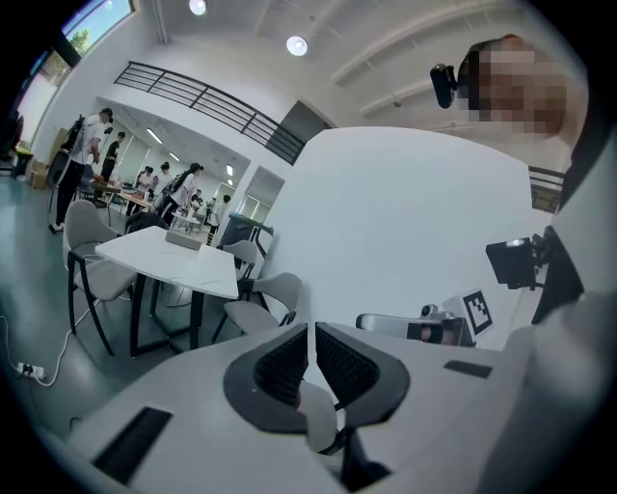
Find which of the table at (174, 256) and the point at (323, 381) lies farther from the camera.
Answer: The point at (323, 381)
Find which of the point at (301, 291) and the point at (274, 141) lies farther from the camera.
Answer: The point at (274, 141)
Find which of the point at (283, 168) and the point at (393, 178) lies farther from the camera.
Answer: The point at (283, 168)
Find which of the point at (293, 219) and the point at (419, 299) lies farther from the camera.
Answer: The point at (293, 219)
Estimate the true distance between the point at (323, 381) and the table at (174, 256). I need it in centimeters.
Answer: 122.6 cm
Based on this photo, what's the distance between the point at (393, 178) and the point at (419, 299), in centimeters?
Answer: 94.3 cm
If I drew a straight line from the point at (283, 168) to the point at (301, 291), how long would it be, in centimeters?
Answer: 329.1 cm
